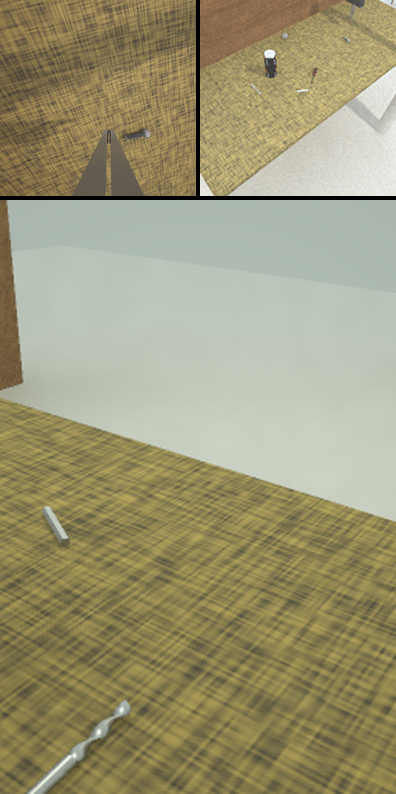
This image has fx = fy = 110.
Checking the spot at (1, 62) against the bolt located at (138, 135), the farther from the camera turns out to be the bolt located at (138, 135).
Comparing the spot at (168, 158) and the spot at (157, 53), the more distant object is the spot at (168, 158).
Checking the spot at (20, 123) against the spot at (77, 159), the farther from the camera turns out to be the spot at (77, 159).
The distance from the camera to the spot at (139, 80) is 0.188 m.
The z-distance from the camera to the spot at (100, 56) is 0.170 m.
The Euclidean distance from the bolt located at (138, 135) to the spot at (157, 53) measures 0.149 m.
